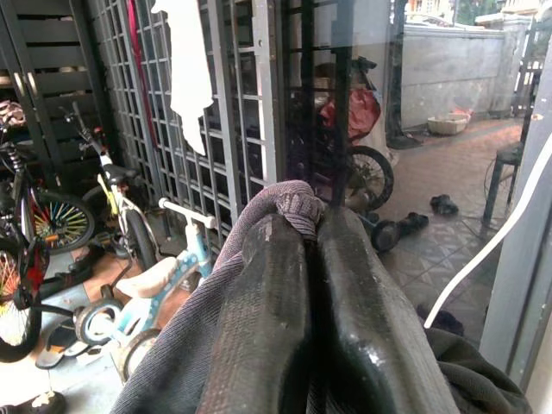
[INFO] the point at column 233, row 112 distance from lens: 1.17 meters
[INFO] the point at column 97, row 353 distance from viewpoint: 1.24 meters
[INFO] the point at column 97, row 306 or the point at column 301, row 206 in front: the point at column 301, row 206
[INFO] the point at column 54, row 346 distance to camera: 1.24 meters
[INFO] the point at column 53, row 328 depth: 1.35 meters
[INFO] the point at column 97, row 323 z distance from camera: 1.24 meters
